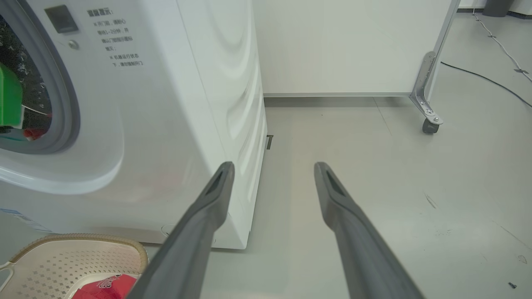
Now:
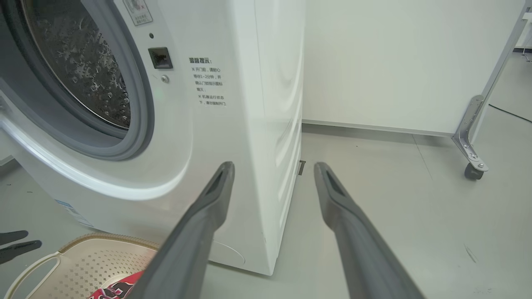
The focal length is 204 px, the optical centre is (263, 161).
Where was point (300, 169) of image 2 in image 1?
[268, 144]
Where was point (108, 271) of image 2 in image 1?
[74, 274]
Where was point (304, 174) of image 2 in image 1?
[272, 148]
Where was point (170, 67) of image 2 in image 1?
[75, 29]
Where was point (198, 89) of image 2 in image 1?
[107, 48]
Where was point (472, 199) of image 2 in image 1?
[430, 152]
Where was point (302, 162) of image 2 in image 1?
[270, 136]
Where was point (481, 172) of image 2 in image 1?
[437, 126]
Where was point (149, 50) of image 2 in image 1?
[46, 10]
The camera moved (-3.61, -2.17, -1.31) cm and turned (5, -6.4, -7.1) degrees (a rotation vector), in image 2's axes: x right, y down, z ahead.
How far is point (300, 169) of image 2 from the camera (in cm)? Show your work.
Same point in image 1: (268, 144)
Lens distortion: small
Without the rotation = (268, 144) rotated by (-5, 6.4, 7.1) degrees = (292, 164)
Shift in x = 292 - 300 = -8 px, too small to triangulate
Depth ≈ 76.6 cm
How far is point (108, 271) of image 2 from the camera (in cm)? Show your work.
Same point in image 1: (74, 274)
Lens distortion: too large to triangulate
Depth ≈ 46.8 cm
